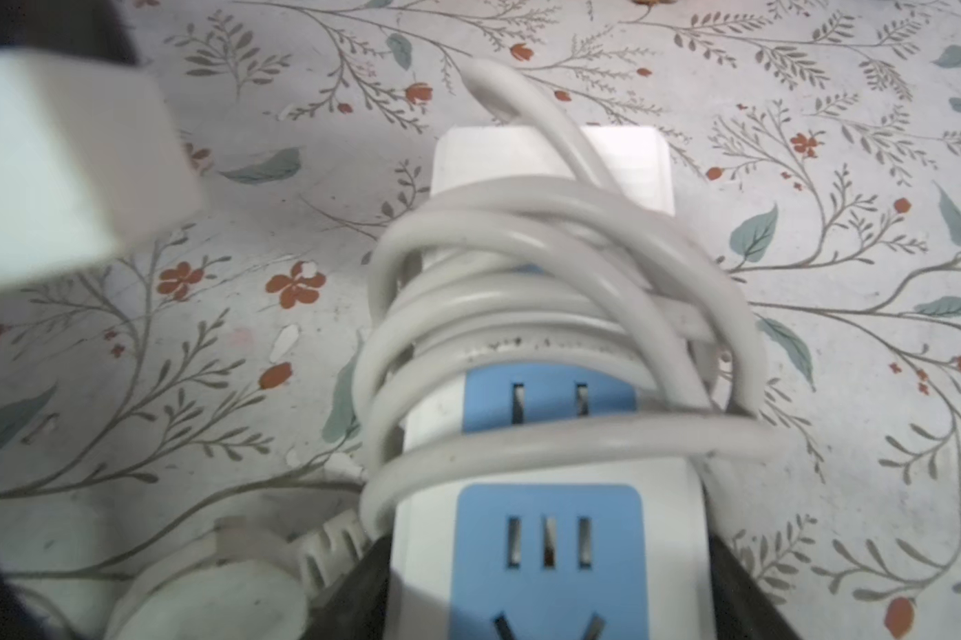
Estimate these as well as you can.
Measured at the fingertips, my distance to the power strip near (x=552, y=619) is 2.4 centimeters.
